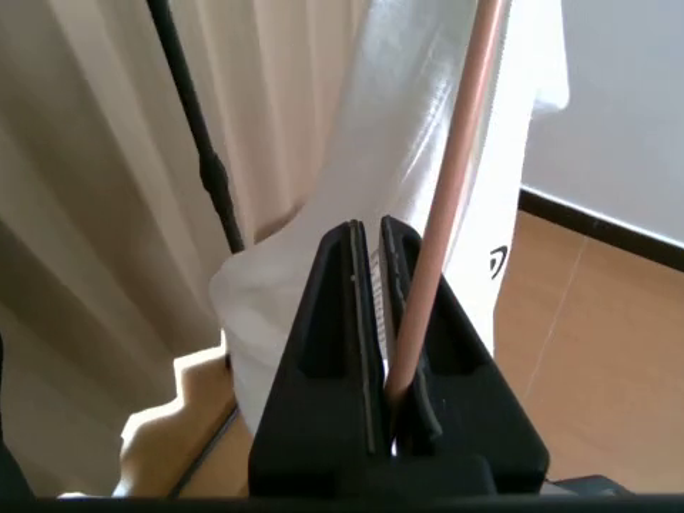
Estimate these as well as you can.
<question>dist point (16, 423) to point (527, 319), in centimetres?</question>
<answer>126.2 cm</answer>
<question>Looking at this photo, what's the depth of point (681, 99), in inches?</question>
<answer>46.2 in</answer>
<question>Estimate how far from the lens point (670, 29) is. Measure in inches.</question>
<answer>42.9 in</answer>
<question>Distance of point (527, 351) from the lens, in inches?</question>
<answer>52.4 in</answer>
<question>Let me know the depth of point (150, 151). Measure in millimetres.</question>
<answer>897 mm</answer>
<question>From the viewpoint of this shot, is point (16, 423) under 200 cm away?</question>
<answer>yep</answer>
